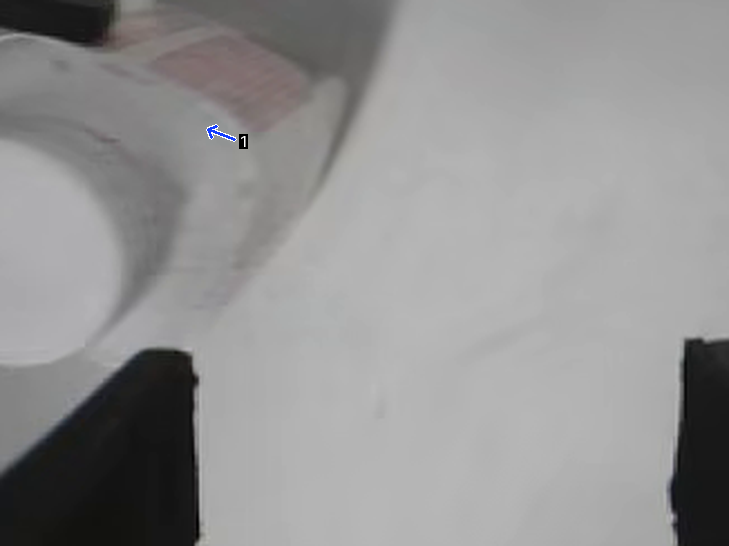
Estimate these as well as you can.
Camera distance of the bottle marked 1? ~19.5 centimeters.
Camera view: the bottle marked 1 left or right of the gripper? Left.
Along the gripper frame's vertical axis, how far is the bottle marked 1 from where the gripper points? Up: 0.4 centimeters.
